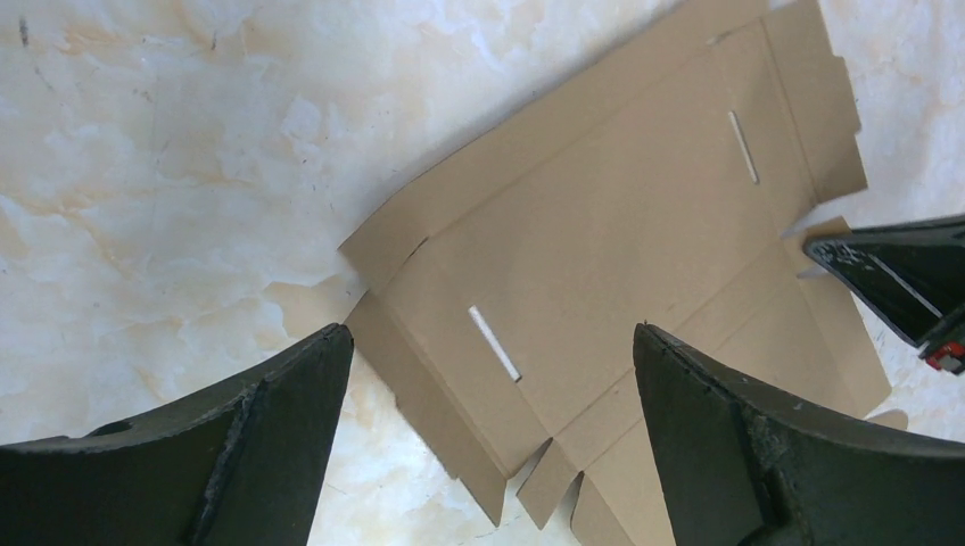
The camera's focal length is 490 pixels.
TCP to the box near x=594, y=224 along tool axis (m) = 0.108
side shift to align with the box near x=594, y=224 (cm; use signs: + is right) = +5.5
